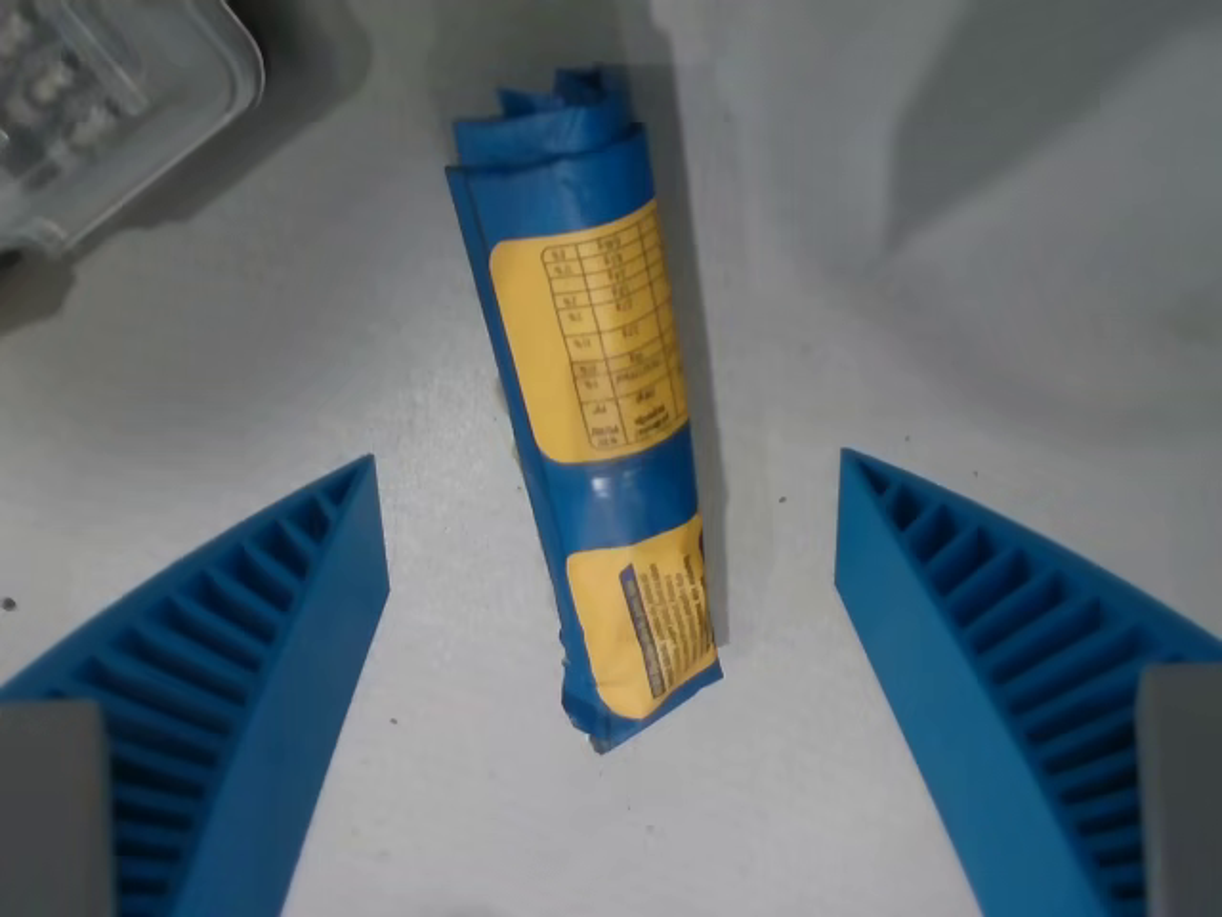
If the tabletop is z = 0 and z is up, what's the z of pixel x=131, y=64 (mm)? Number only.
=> 19
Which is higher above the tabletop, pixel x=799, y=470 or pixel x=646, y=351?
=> pixel x=646, y=351
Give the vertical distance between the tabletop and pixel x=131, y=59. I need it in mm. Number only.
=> 19
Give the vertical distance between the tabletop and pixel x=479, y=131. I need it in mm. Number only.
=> 19
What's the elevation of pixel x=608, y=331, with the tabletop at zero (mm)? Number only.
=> 29
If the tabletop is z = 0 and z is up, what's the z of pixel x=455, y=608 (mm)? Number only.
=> 0
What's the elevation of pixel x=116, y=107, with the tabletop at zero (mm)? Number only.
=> 19
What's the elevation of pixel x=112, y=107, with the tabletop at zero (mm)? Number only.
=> 19
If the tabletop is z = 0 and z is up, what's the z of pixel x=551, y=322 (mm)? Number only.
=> 27
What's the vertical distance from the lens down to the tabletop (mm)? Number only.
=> 244
